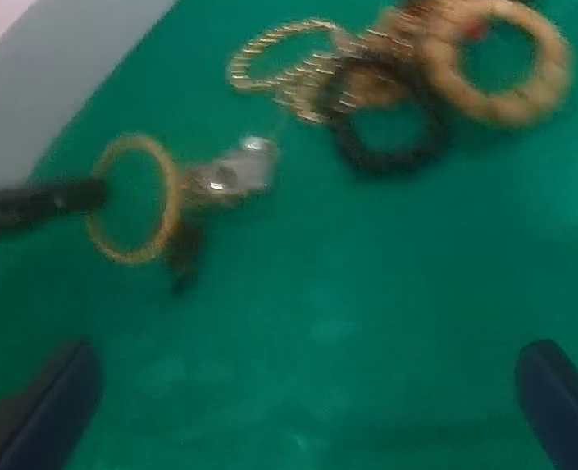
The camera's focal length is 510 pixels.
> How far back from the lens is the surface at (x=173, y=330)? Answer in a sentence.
The camera is 25.0 cm from the surface at (x=173, y=330).
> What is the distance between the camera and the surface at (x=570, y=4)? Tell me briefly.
Around 25.7 cm.
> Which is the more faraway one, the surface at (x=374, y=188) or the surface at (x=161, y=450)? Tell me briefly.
The surface at (x=374, y=188), I'd say.
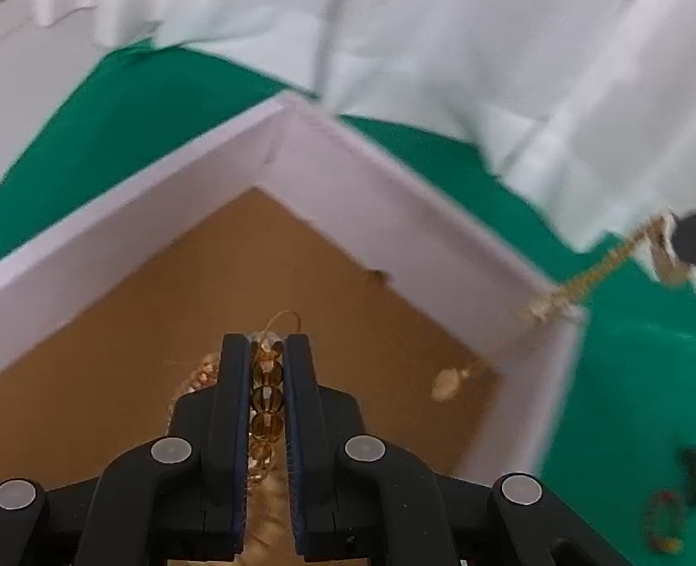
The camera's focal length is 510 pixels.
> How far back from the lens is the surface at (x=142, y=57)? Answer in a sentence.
The camera is 51.6 cm from the surface at (x=142, y=57).
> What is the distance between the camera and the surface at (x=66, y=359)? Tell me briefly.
Around 30.9 cm.
